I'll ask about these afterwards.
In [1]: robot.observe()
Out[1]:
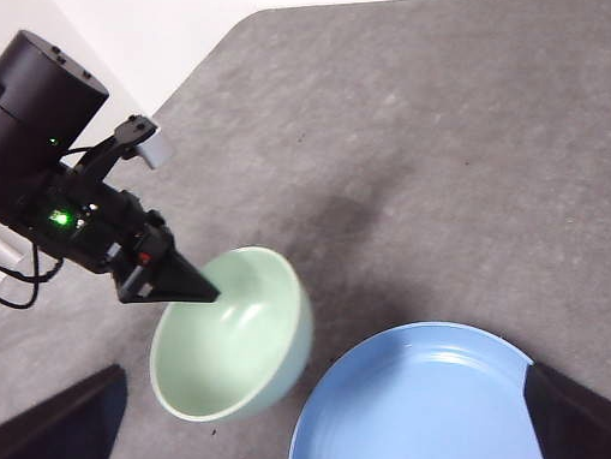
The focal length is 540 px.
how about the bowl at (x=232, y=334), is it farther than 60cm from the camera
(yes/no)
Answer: no
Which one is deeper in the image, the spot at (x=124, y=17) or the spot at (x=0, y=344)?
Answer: spot at (x=124, y=17)
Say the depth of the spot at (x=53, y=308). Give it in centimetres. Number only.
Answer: 68.9
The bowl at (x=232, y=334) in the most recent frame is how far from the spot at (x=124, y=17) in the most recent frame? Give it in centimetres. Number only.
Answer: 100.6
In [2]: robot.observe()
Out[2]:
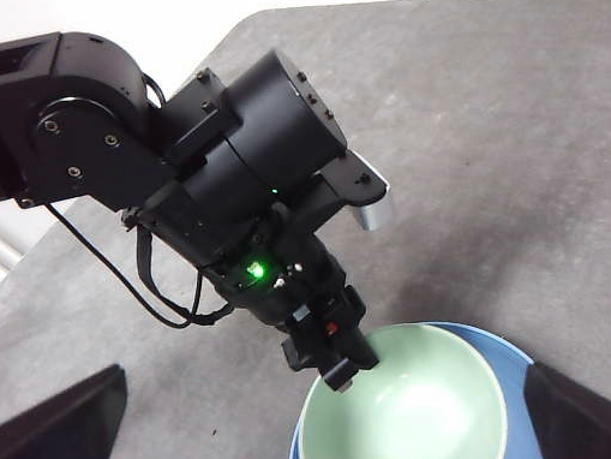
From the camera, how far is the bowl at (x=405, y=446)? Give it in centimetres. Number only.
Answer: 38.1
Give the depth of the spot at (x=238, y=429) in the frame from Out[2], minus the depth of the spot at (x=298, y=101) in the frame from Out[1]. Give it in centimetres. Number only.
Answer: -28.7
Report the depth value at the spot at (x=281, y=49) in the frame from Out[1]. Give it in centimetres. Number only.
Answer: 86.3
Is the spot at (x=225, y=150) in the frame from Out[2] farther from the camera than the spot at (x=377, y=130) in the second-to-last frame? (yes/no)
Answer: no
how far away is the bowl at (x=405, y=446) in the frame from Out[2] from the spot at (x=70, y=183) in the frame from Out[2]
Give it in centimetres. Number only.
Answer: 28.1
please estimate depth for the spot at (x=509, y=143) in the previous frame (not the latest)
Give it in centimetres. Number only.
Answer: 53.1
